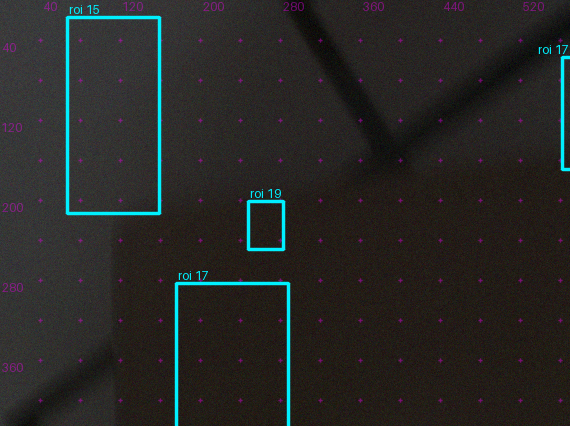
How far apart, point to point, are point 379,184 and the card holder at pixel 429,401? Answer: 2.8 cm
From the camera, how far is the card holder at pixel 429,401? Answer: 8.9 cm
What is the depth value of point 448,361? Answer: 8.9 cm
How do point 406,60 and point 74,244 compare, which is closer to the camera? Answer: point 406,60
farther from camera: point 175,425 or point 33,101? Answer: point 33,101
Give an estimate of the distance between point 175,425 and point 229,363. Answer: 1.1 cm
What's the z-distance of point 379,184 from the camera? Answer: 9.7 cm
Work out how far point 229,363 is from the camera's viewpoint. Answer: 9.8 cm
